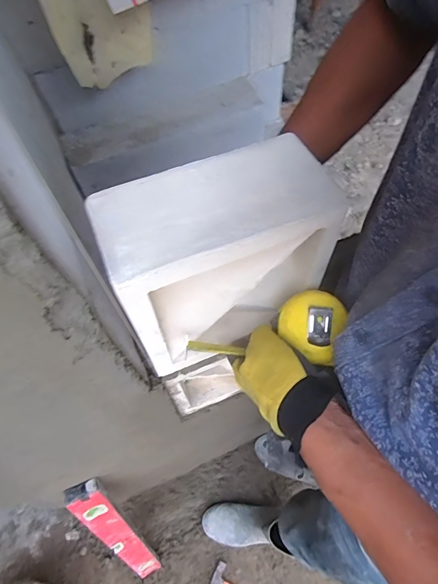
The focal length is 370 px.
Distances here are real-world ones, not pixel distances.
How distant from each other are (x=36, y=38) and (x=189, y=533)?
137.1cm

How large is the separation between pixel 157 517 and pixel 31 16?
4.376 ft

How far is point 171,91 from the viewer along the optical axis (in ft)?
3.66

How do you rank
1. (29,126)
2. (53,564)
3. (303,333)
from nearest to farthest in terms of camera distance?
(303,333) → (29,126) → (53,564)

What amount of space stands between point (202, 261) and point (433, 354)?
0.16 metres

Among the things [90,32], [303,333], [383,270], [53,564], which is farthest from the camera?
[53,564]

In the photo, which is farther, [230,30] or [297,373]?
[230,30]

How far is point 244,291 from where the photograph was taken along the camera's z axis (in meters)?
0.36

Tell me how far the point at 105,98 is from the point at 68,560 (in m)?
1.34

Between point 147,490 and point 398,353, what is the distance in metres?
1.10

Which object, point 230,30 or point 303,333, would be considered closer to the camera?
point 303,333

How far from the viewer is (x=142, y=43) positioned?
946mm

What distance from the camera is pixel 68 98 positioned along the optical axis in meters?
1.01

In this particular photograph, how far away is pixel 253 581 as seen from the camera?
1.07 m

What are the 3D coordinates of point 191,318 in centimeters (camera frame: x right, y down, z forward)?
(-2.8, 2.7, 37.6)

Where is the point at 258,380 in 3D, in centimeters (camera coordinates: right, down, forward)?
(3.4, 7.6, 32.1)

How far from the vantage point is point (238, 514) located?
107.3cm

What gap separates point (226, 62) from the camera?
112.6cm

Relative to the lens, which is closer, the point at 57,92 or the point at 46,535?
the point at 57,92

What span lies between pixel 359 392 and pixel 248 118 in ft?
3.33

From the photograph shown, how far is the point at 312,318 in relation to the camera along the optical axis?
36.2cm

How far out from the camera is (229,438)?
94.2 cm

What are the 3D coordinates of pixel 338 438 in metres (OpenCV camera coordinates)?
(0.090, 0.110, 0.280)
